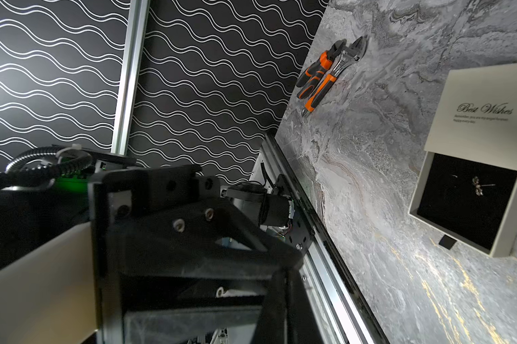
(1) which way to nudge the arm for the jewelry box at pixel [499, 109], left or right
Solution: Right.
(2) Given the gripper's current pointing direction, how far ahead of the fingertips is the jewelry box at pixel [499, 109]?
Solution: 120 mm.
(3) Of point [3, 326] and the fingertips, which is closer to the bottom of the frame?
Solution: Point [3, 326].
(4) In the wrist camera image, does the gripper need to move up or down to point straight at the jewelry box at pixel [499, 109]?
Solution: Up.
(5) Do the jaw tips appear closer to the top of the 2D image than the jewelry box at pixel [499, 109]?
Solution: No.
